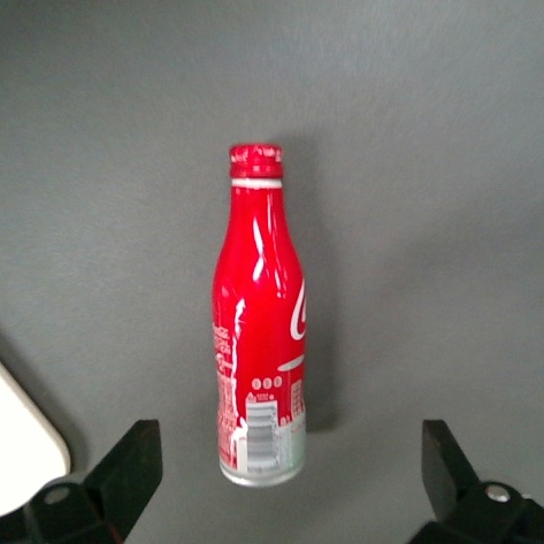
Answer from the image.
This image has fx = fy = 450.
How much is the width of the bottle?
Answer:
4.8 cm
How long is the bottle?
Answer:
18.2 cm
